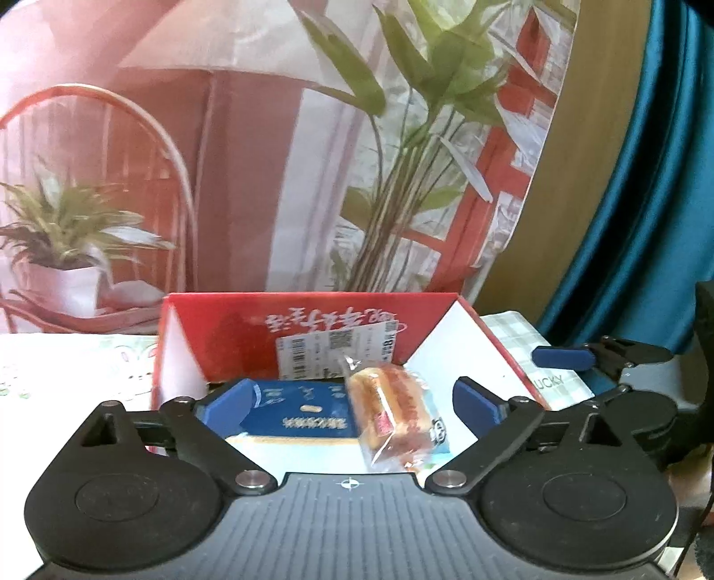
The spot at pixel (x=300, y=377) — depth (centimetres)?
The depth is 34.7 cm.
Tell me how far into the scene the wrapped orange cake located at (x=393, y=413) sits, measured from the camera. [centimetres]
Depth: 26.6 cm.
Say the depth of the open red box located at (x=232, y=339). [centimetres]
I'd say 29.3 cm.
